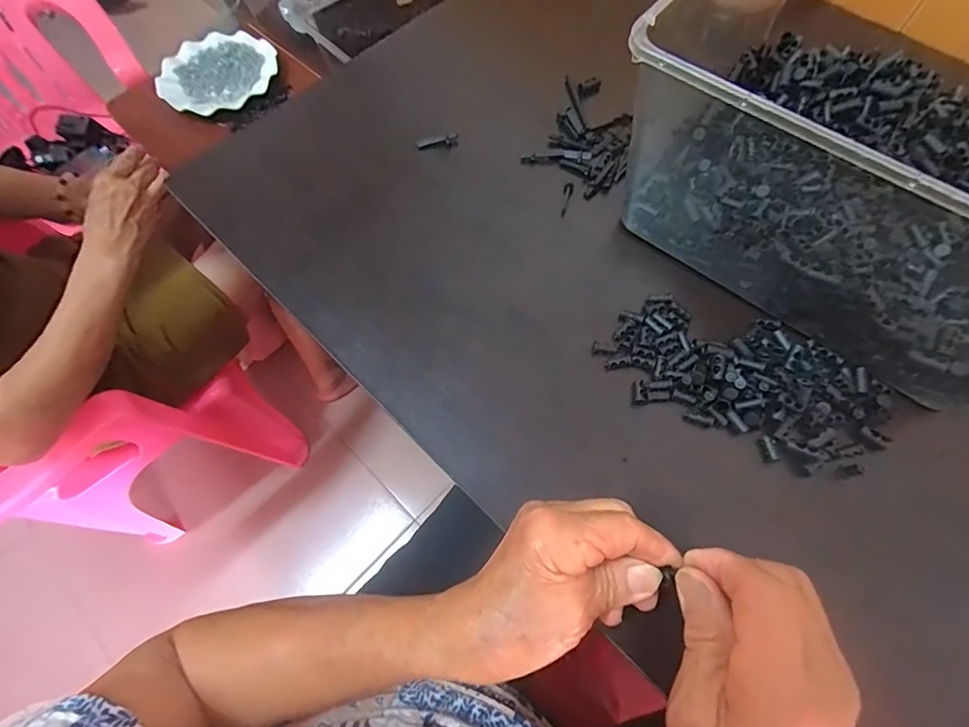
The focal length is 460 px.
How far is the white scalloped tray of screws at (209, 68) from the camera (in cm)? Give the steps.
Edge pixels: (155, 87), (277, 59)
Real span ≈ 20.9 cm
Apparent span = √((277 − 155)² + (87 − 59)²) = 125 px
Distance from the camera = focal length × real span ÷ apparent span = 460 × 20.9 ÷ 125 = 76.9 cm
